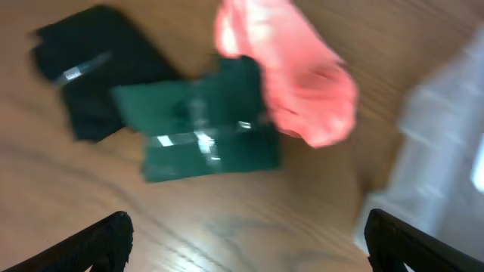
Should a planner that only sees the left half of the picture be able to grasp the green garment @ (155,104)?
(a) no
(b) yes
(b) yes
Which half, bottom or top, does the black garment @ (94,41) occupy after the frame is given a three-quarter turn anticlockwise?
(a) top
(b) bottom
(a) top
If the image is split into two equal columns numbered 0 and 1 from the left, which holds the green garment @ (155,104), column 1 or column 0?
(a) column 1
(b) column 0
(b) column 0
